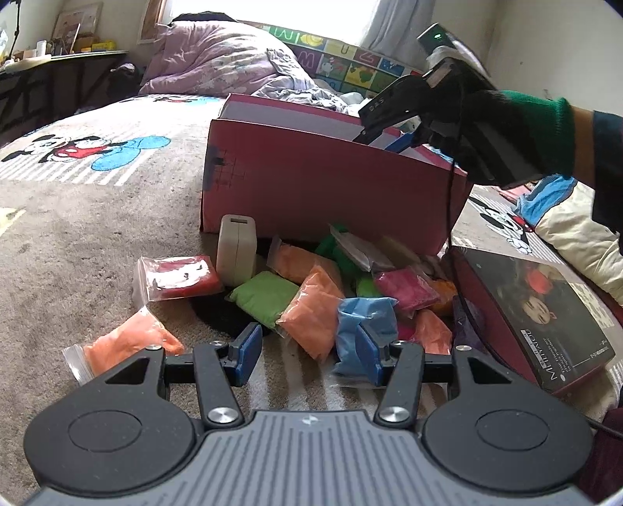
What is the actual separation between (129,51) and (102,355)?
191.4 cm

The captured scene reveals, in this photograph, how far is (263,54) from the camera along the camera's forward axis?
1020 millimetres

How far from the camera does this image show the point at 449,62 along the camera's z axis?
0.21 m

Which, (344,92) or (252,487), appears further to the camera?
(344,92)

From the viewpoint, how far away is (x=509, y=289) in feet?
0.87

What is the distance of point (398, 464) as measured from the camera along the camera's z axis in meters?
0.04

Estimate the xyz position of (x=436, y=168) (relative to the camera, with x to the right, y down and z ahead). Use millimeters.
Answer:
(124, -89, 257)

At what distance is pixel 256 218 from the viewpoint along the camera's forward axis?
0.26m

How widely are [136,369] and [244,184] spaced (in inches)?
7.37

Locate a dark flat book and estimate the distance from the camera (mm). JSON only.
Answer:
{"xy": [537, 311], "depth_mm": 246}

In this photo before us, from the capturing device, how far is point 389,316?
18.1cm

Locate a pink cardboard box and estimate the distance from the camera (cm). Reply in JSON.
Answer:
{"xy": [331, 187], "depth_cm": 25.0}

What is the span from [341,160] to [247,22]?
1610 mm

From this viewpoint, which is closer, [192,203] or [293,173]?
[293,173]

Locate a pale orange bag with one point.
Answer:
[129, 346]

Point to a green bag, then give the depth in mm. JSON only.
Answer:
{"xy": [265, 298], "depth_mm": 198}

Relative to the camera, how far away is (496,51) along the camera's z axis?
1.33 m

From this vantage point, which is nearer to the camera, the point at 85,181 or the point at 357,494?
the point at 357,494

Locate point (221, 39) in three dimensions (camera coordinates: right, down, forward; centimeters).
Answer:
(-37.3, -93.9, 94.1)

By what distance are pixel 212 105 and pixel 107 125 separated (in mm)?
397

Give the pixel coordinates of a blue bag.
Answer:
(362, 323)

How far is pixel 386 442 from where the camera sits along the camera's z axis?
2.00 inches

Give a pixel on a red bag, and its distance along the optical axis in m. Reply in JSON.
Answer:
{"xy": [179, 278], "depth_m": 0.186}
